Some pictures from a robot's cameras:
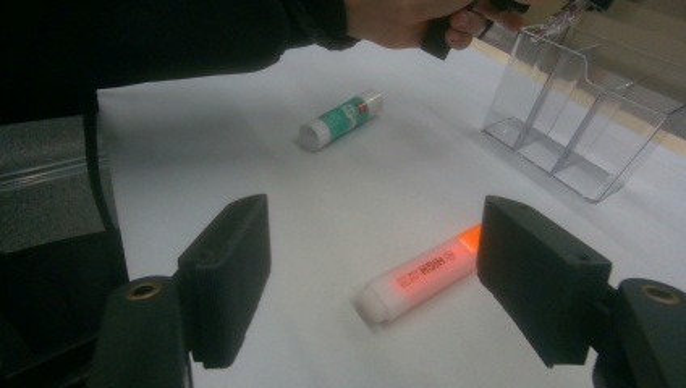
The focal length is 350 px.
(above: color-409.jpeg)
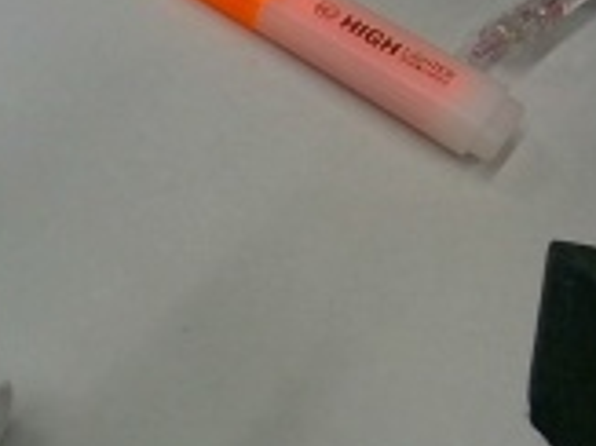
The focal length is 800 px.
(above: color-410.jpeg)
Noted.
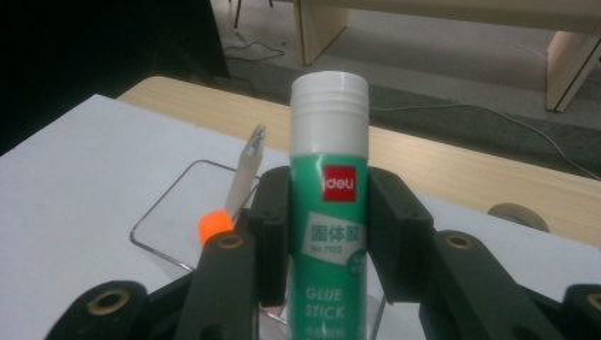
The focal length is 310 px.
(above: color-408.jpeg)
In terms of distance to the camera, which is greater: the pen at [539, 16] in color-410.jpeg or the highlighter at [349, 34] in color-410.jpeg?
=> the pen
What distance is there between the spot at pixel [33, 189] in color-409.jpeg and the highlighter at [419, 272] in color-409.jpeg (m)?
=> 1.41 metres
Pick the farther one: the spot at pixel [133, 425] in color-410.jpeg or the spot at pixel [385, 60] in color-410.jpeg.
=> the spot at pixel [385, 60] in color-410.jpeg
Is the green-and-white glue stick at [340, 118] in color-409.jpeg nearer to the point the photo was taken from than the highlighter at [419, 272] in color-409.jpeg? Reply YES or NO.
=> NO
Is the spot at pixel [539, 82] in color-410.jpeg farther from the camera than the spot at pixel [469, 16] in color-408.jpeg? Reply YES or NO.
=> NO
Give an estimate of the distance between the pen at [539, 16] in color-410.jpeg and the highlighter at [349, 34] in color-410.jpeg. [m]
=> 0.07 metres
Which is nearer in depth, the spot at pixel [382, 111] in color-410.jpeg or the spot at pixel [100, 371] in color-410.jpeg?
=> the spot at pixel [100, 371] in color-410.jpeg
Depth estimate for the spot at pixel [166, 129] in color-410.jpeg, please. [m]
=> 0.23 metres
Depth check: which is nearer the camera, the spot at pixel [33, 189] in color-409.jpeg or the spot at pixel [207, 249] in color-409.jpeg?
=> the spot at pixel [207, 249] in color-409.jpeg
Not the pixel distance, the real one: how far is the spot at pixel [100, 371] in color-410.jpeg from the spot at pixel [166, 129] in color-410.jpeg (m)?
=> 0.08 metres
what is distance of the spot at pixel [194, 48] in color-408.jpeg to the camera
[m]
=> 1.35 metres
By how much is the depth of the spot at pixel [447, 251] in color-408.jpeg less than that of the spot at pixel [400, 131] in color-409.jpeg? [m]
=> 0.29 metres
